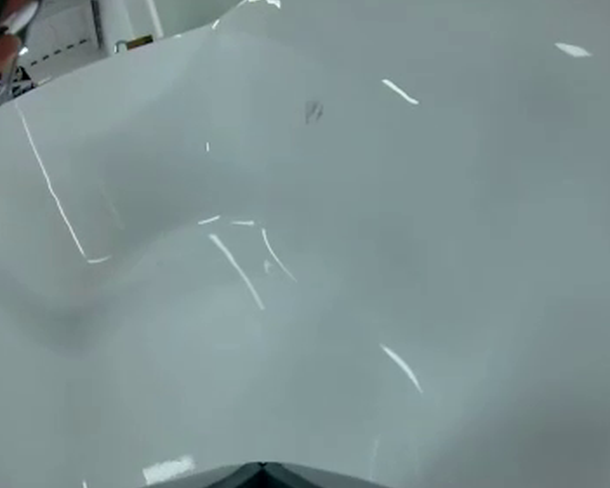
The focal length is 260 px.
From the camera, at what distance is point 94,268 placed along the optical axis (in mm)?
420

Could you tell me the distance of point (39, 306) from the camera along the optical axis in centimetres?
35.7

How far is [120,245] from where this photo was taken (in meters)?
0.447

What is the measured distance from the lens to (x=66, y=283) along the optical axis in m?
0.392

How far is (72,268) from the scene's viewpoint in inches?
15.95
